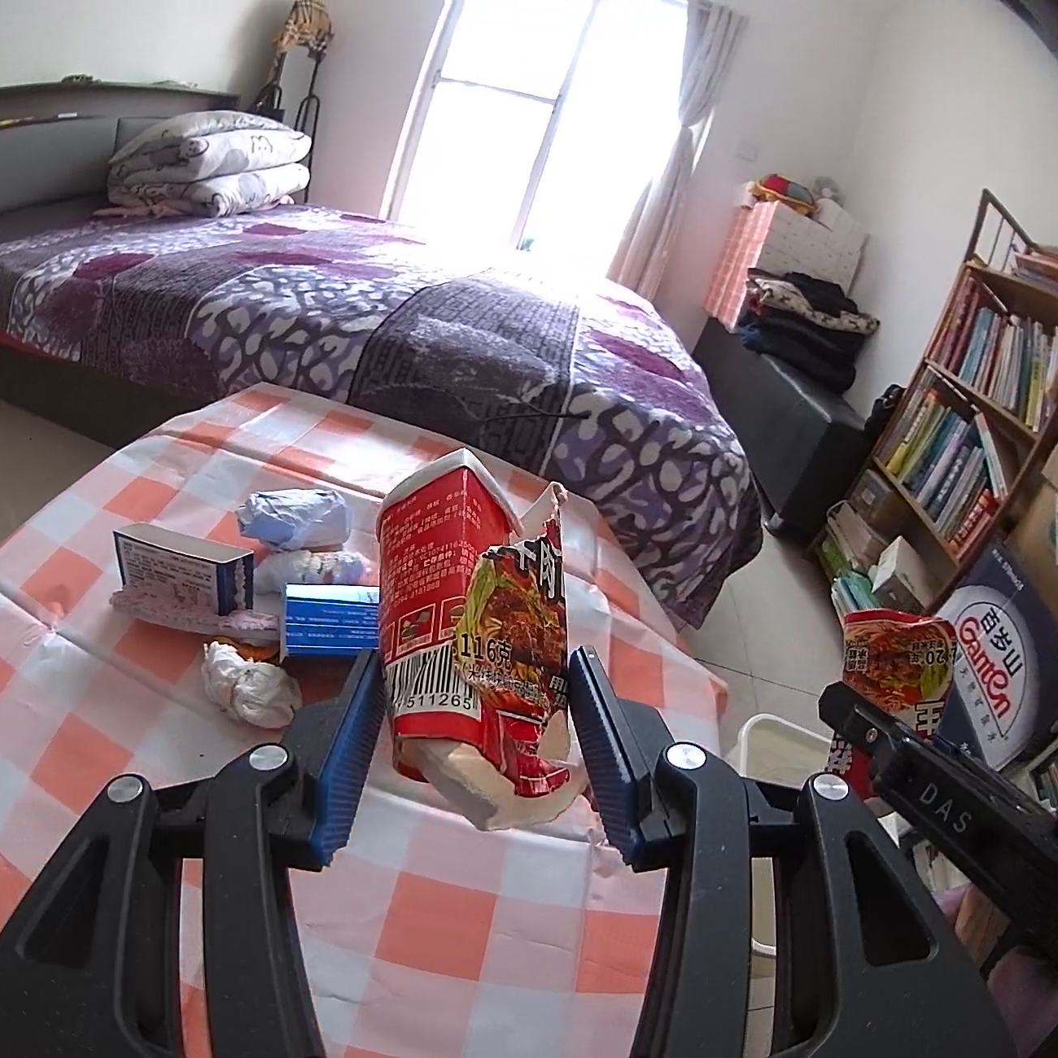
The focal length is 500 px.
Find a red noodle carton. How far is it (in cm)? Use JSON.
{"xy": [471, 578], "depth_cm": 11.0}
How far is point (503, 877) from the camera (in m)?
0.24
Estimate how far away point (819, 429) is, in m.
1.06
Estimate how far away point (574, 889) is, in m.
0.24
